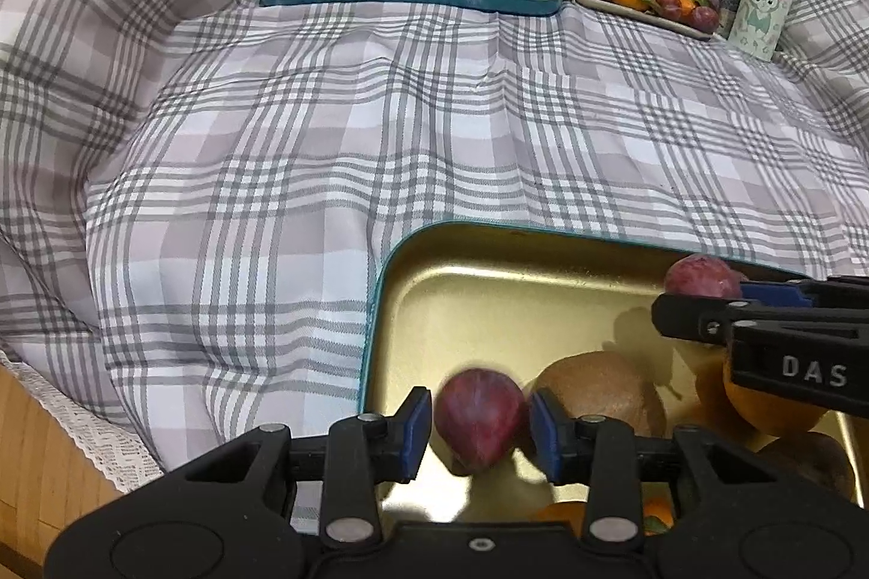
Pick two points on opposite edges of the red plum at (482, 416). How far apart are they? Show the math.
Actual size ~ 3.2 cm
Edge pixels: (456, 374), (506, 455)
Size in the image = sqrt((506 - 456)**2 + (455 - 374)**2) = 95 px
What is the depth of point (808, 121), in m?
0.382
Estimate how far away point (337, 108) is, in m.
0.272
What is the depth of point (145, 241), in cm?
20.2
